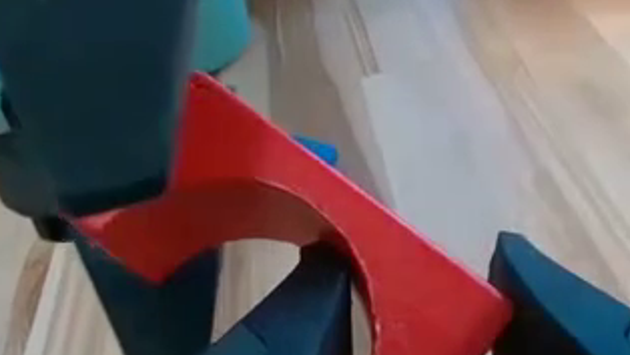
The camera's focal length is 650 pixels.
[request] How far is the red arch-shaped block at (418,311) from where the picture was taken (centimeters)?
[reply] 8.6 cm
[request] please estimate depth for the spot at pixel (580,263)
Measure in centimeters.
[reply] 24.6 cm
[request] Give me the difference in range between the spot at pixel (326,151) and the spot at pixel (560,247), the first being farther. Measure in centimeters.
[reply] 5.8 cm
[request] How far into the scene is the spot at pixel (189,291), counting from the camera (centimeters)?
[reply] 12.3 cm
[request] Depth of the spot at pixel (338,115) from the viewer (centimeters)?
[reply] 35.9 cm
[request] What's the distance from my viewpoint to the spot at pixel (255,41) (centimeters)?
[reply] 44.7 cm
[request] In this picture, how far from the camera is the spot at pixel (113,99) (centimeters)?
[reply] 7.5 cm
